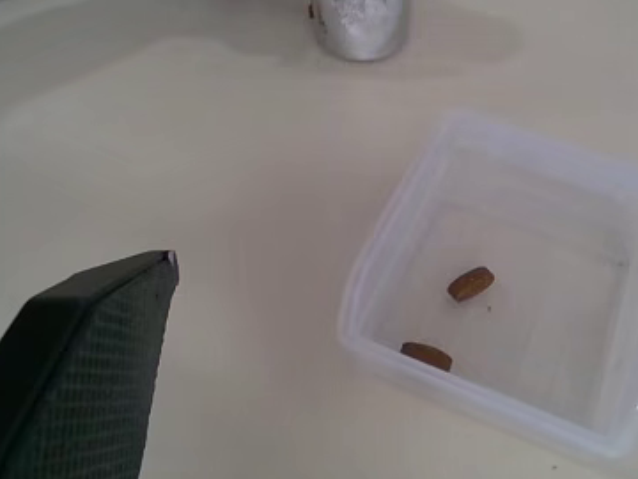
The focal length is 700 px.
<question>The point at (x=573, y=439) is how far from the camera? Measure in inches.</question>
<answer>Approx. 9.1 inches.</answer>
<question>Please determine how far apart the point at (x=490, y=157) and the point at (x=573, y=439) are. Measure in inches.</question>
<answer>Approx. 5.4 inches.</answer>
<question>The point at (x=490, y=157) — depth? Measure in inches.</question>
<answer>Approx. 12.6 inches.</answer>
<question>How far back is the point at (x=376, y=419) relative to the point at (x=4, y=369), as seen by the camera? Measure in inches.</question>
<answer>Approx. 6.9 inches.</answer>
<question>Could you work out the distance between the point at (x=351, y=380) and the point at (x=78, y=442)? Measure in inches.</question>
<answer>Approx. 7.4 inches.</answer>
<question>Has the point at (x=351, y=380) got more than 20 inches of space between it and the camera? Write 1 for yes and 0 for no.</question>
<answer>0</answer>
